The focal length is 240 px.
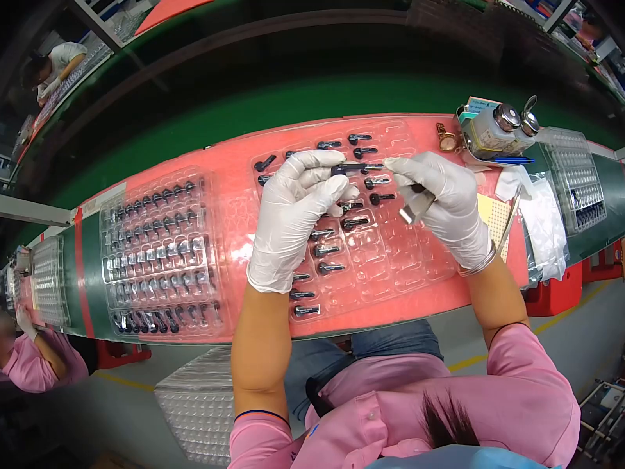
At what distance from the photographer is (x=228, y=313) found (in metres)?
0.320

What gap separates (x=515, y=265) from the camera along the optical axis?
31.5 cm

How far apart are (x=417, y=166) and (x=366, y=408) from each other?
282 mm

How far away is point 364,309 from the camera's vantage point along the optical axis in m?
0.328

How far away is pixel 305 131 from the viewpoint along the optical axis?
36.1 centimetres

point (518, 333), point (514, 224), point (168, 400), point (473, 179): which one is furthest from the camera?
point (168, 400)

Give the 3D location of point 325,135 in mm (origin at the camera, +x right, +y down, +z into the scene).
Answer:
(18, -146, 335)

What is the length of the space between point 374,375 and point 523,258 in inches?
14.03

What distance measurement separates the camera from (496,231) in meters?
0.324

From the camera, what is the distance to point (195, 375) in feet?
1.641

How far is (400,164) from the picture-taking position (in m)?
0.210

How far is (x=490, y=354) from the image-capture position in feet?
0.805

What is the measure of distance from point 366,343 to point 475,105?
21.63 inches

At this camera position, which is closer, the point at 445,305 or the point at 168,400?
the point at 445,305

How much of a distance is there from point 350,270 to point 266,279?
0.125m

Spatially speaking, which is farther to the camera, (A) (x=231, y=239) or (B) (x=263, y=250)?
(A) (x=231, y=239)

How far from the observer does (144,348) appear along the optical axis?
1.094m

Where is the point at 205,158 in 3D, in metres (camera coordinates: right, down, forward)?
(-0.183, -0.132, 0.372)

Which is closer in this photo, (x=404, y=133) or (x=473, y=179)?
(x=473, y=179)

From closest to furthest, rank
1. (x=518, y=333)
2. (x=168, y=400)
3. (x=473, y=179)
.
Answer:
(x=473, y=179) → (x=518, y=333) → (x=168, y=400)

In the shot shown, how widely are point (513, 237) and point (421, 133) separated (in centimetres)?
24.7

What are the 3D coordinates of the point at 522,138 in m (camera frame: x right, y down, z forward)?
(0.315, -0.153, 0.239)

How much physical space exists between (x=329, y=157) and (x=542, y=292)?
3.267 feet
